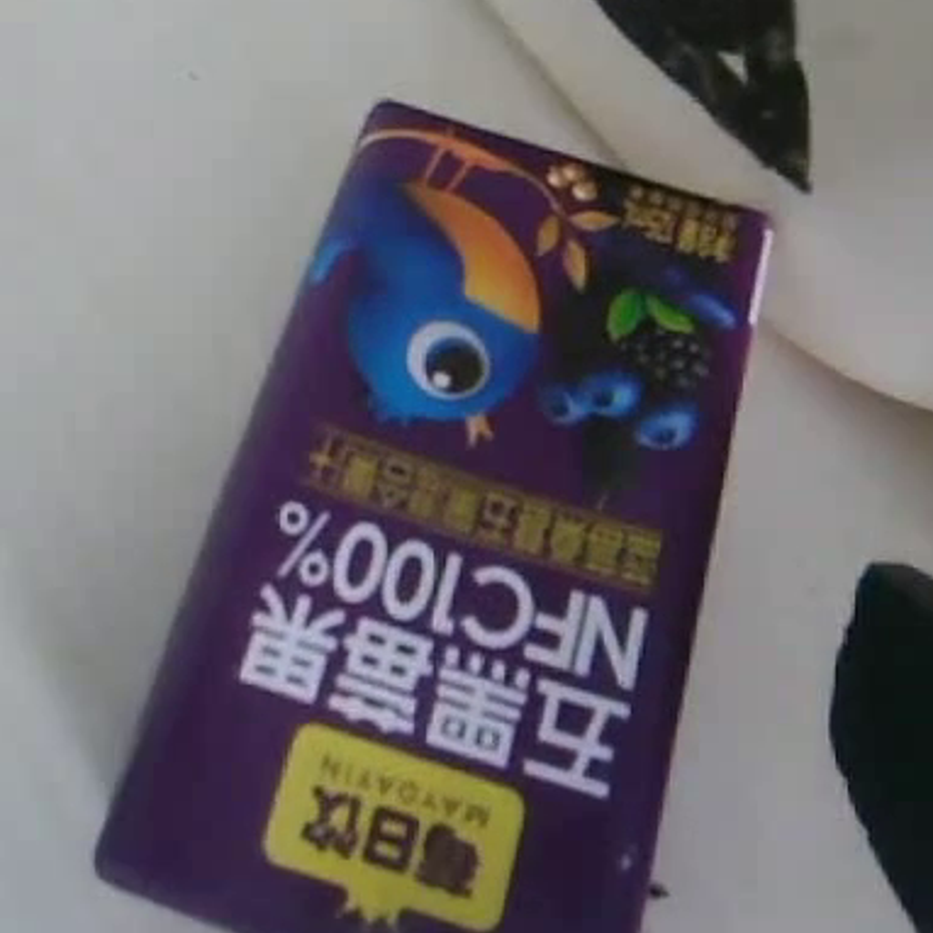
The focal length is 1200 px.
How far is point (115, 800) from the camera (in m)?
0.111
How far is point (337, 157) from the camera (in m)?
0.170
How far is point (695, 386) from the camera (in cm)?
12.7
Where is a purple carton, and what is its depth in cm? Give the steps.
Location: (461, 544)
Edges: (224, 492), (692, 634)
Size in pixels = √((692 - 224)² + (634 - 492)²) = 489 px
Real size ≈ 4.8 cm
Depth = focal length · real size / size in pixels = 1200 · 4.8 / 489 = 11.8 cm
